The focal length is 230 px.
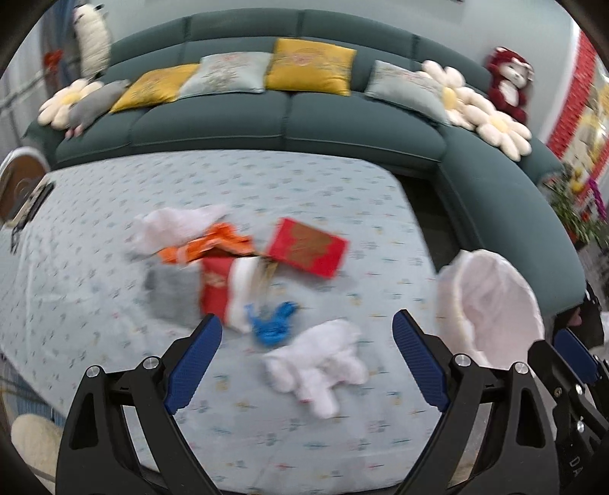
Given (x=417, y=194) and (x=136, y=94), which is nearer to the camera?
(x=136, y=94)

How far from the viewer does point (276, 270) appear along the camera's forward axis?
30.5cm

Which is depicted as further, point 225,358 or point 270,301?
point 270,301

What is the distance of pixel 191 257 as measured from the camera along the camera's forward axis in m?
0.241

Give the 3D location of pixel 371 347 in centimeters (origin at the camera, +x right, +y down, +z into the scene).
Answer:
(7.8, 11.9, 25.1)

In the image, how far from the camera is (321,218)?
37.2 cm

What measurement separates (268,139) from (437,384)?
0.899 metres

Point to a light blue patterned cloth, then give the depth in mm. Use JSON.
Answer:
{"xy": [305, 190], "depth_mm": 411}

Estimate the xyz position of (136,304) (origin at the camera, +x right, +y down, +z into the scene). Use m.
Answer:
(-0.224, 0.075, 0.246)

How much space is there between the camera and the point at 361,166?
0.485 meters

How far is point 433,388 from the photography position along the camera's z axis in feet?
0.209

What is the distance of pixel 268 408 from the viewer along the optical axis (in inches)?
7.83

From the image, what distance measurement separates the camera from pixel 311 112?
805 millimetres

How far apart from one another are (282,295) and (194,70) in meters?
1.281

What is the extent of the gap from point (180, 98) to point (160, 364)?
1.172 meters

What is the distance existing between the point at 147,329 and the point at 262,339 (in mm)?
150

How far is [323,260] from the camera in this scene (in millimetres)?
285

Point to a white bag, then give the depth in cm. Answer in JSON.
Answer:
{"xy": [171, 225], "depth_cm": 28.4}

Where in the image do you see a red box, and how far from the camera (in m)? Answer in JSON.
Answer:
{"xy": [308, 251], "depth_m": 0.288}

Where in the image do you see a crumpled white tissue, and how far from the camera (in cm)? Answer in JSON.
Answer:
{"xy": [320, 362], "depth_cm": 22.7}

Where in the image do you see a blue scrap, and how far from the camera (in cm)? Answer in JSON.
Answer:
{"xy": [271, 324], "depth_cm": 24.5}

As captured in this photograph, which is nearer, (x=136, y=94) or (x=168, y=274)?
(x=168, y=274)

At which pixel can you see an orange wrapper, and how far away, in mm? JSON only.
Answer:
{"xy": [205, 248], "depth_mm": 243}
